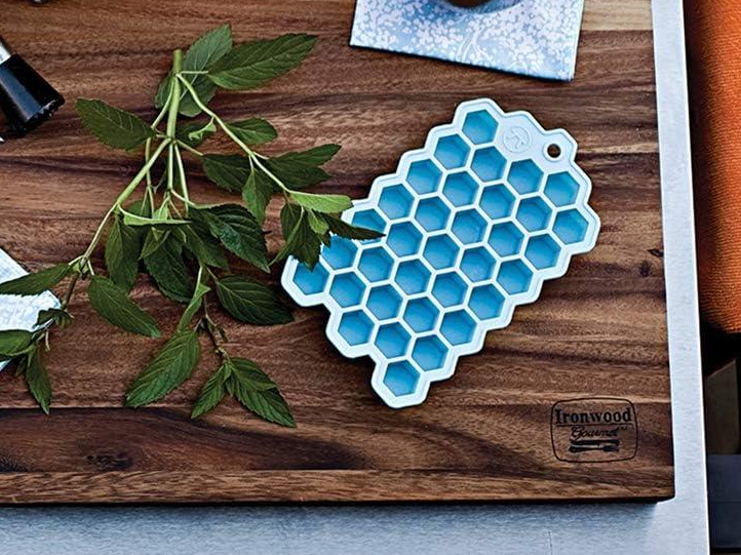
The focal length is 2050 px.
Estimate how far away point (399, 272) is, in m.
1.11
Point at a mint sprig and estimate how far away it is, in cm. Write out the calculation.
Position in the image: (186, 231)
Opposite edges: (47, 411), (296, 38)
Span in pixels = √((296 − 47)² + (411 − 38)²) = 448 px
Actual span ≈ 23.9 cm
Depth = focal length × actual span / span in pixels = 2050 × 23.9 / 448 = 109.4 cm
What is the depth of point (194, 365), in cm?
108.4
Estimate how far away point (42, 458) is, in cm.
111.0
